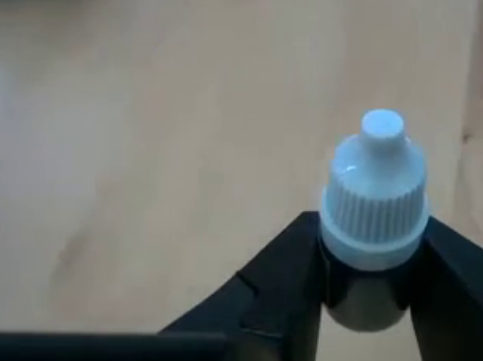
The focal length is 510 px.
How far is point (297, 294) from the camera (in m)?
0.069
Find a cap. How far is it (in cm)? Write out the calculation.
Position in the image: (374, 202)
Edge pixels: (324, 189), (423, 189)
Span in pixels = 423 - 324 = 99 px
Real span: about 1.5 cm
Depth = focal length * real span / span in pixels = 510 * 1.5 / 99 = 7.7 cm
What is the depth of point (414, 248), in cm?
8.3
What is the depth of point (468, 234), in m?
0.167
